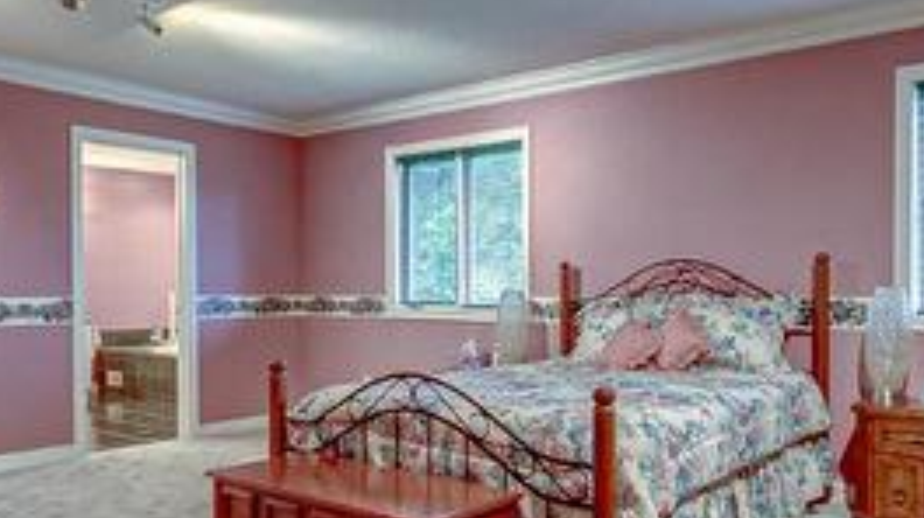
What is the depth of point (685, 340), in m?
4.520
